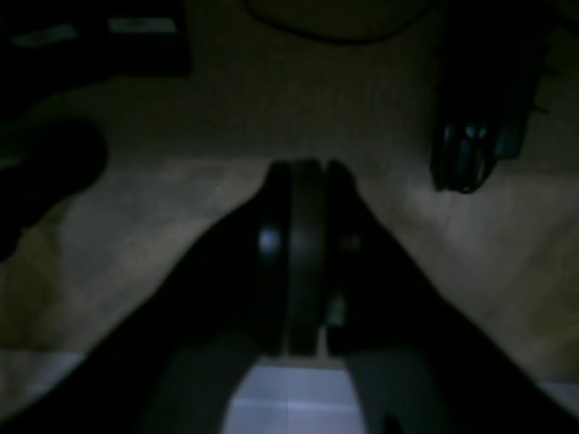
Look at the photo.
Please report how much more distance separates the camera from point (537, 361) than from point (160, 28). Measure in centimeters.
33.5 cm
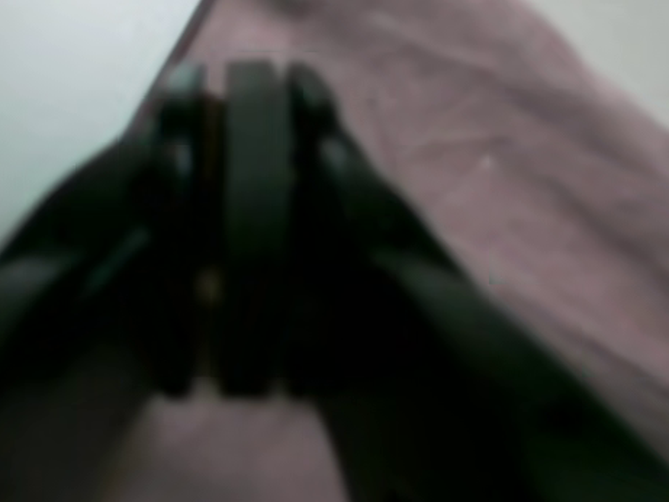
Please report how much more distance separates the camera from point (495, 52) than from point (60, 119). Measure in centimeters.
4.9 cm
